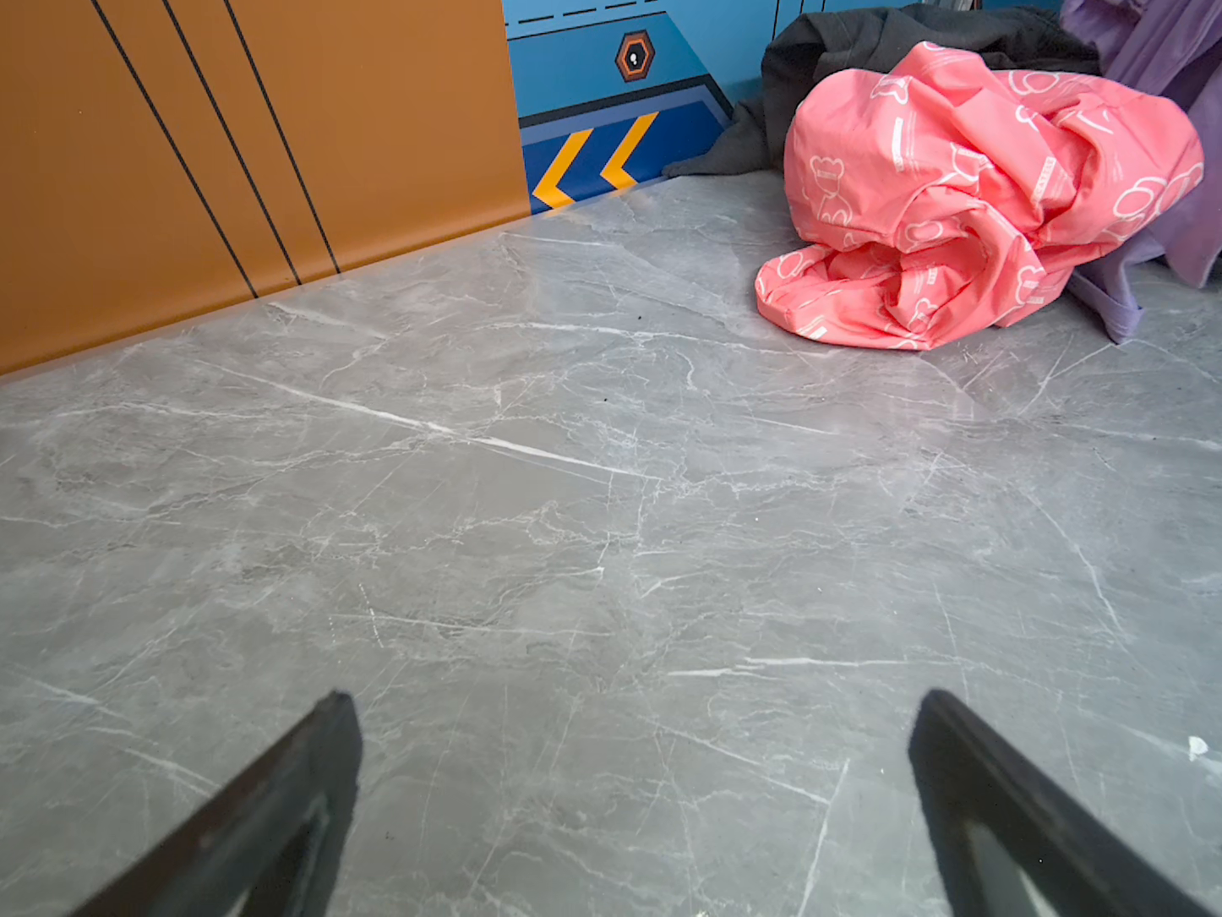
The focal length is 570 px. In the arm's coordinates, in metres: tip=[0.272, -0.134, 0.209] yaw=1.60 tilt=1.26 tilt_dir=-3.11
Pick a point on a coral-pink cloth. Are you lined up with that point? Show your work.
Coral-pink cloth: at (968, 179)
Going straight down, the gripper lands at: (636, 901)
Error right in the picture ~ 0.221 m
Error up in the picture ~ 0.333 m
Picture right, in the arm's axes = (cos(yaw), sin(yaw)) = (cos(1.60), sin(1.60)) = (-0.029, 1.000)
Picture up, in the arm's axes = (-sin(yaw), cos(yaw)) = (-1.000, -0.029)
Move = error right * picture right + error up * picture up = 0.221 * (-0.029, 1.000) + 0.333 * (-1.000, -0.029) = (-0.339, 0.211) m
Goal = tip + move = (0.272, -0.134) + (-0.339, 0.211) = (-0.067, 0.077) m
Distance to move = sqrt((-0.339)**2 + 0.211**2) = 0.399 m
Lined up (within 0.02 m)? 0.399 >= 0.02, so no
